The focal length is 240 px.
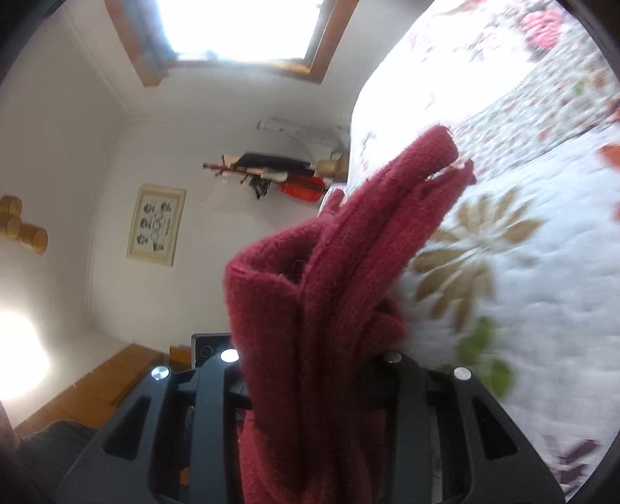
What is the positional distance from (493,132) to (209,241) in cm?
267.0

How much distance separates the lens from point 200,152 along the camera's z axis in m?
2.413

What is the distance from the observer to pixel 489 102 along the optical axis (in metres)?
0.346

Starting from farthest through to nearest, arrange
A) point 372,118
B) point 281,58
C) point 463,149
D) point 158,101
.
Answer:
point 158,101
point 281,58
point 372,118
point 463,149

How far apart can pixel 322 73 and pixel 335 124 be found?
76.9 centimetres

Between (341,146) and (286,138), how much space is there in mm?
672

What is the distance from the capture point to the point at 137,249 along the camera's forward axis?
2307mm

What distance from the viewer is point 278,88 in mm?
1983

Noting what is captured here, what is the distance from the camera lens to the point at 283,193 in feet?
8.717

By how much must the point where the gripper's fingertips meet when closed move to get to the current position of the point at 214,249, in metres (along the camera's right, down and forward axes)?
(-1.082, -0.107, 2.400)

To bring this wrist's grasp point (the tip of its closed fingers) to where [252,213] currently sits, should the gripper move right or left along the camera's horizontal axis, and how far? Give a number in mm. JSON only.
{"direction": "left", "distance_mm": 658}

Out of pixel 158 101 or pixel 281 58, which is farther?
pixel 158 101

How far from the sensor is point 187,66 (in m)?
1.570

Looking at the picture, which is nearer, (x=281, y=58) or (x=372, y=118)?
(x=372, y=118)

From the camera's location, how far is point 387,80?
89.1 cm

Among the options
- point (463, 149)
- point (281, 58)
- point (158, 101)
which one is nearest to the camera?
point (463, 149)

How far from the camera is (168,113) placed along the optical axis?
7.363ft

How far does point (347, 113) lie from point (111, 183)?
9.848 ft

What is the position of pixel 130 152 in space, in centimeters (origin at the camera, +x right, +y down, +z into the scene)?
(-230.4, -130.5, 219.1)

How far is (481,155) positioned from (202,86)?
8.956ft

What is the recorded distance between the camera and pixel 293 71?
171.5 centimetres

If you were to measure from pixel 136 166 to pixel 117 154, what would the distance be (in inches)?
17.09

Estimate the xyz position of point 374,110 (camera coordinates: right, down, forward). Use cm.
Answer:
(31.9, -74.1, 103.3)

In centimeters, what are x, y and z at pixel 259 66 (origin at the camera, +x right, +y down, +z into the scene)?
(-48.7, -174.9, 166.8)

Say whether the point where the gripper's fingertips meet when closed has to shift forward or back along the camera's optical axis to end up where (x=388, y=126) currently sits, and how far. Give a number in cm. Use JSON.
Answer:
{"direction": "forward", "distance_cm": 75.6}

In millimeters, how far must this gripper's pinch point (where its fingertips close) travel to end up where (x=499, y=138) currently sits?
358
